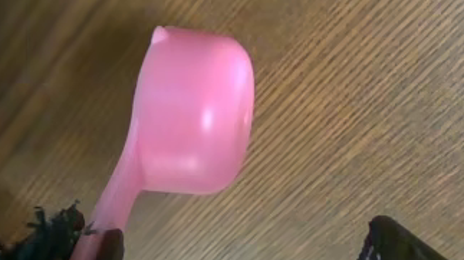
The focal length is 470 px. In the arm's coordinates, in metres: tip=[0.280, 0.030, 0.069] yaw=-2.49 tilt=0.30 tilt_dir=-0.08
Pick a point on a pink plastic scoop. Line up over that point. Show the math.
Pink plastic scoop: at (181, 137)
Spot straight below the gripper: (279, 112)
Offset right in the picture ≈ -0.023 m
Offset up in the picture ≈ 0.006 m, ignoring height (the point only appears below the landing spot because of the viewpoint)
Picture right, in the arm's axes = (cos(yaw), sin(yaw)) = (cos(-2.49), sin(-2.49)) = (-0.795, -0.606)
Picture up, in the arm's axes = (-sin(yaw), cos(yaw)) = (0.606, -0.795)
Move = offset right * picture right + offset up * picture up = -0.023 * (-0.795, -0.606) + 0.006 * (0.606, -0.795) = (0.022, 0.009) m
New position = tip + move = (0.280, 0.030) + (0.022, 0.009) = (0.302, 0.039) m
Length of the move = sqrt(0.022^2 + 0.009^2) = 0.024 m
Lined up before moving (within 0.02 m)? 0.024 >= 0.02, so no
